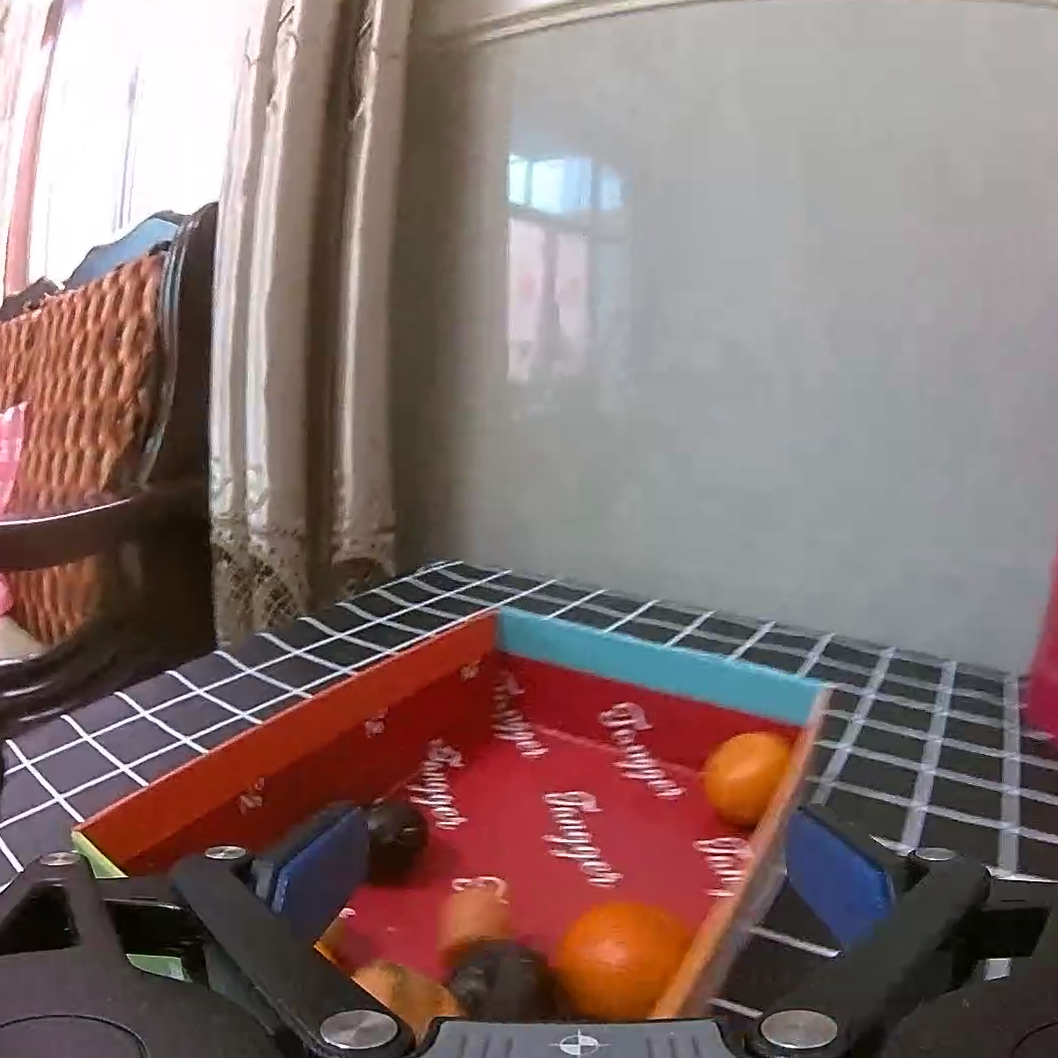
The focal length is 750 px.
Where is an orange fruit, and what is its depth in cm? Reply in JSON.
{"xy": [744, 770], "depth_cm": 28.4}
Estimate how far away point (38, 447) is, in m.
0.795
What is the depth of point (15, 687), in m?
0.578
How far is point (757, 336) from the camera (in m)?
0.518
